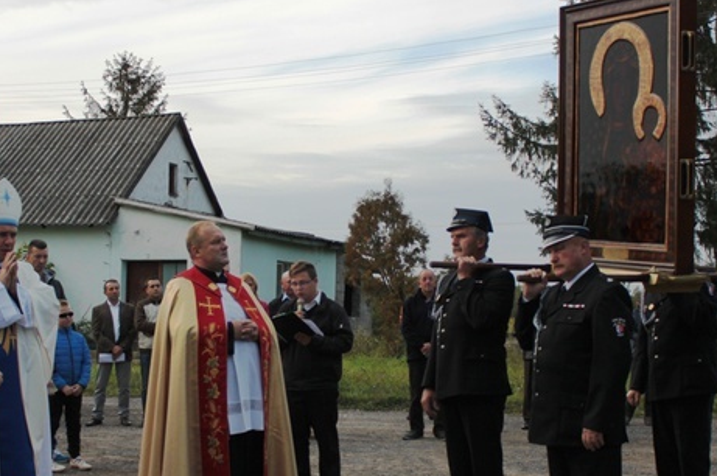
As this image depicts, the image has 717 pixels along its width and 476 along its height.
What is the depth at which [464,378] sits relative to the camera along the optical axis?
7.29m

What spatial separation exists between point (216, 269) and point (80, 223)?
24.5 meters

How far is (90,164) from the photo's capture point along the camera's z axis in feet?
113

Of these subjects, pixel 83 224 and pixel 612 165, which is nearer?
pixel 612 165

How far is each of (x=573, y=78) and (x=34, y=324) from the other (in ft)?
11.3

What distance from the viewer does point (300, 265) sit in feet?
33.2

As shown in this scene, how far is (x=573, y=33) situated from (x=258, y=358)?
276 centimetres

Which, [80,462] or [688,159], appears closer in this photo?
[688,159]

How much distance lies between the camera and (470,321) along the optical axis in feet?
23.8

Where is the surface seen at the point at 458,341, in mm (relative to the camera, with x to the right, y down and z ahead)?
(593, 620, 7372)

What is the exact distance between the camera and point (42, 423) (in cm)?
704

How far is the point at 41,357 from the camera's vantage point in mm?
7116

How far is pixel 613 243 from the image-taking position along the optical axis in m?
6.89

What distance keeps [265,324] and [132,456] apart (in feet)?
16.9

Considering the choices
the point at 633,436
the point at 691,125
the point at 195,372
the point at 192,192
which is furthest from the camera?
the point at 192,192

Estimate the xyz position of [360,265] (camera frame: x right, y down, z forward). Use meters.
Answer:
(0.04, 0.77, 34.49)

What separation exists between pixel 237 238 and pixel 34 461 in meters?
22.7

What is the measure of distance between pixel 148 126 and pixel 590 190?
97.9ft

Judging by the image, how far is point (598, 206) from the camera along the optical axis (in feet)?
23.2

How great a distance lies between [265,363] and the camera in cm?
781

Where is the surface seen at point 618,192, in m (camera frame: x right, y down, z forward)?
(1.43, -0.25, 6.88)

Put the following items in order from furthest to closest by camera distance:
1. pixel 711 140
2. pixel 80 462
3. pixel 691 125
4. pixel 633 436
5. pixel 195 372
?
pixel 711 140
pixel 633 436
pixel 80 462
pixel 195 372
pixel 691 125

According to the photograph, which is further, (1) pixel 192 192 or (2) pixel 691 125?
(1) pixel 192 192
